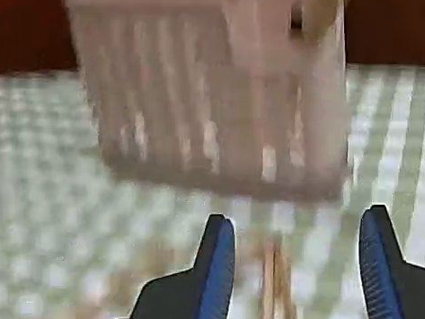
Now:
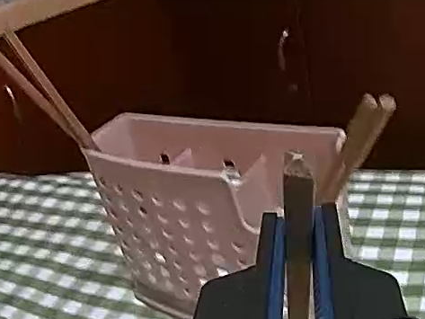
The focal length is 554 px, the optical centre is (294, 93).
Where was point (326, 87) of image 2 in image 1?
hidden
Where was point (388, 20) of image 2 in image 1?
out of view
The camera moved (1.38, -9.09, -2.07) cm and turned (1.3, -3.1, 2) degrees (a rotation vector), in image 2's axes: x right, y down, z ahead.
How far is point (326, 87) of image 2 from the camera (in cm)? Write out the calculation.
In image 1: hidden, so can't triangulate
Estimated depth ≈ 85.6 cm
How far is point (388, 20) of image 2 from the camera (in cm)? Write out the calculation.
In image 1: out of view, so can't triangulate
Estimated depth ≈ 73.6 cm
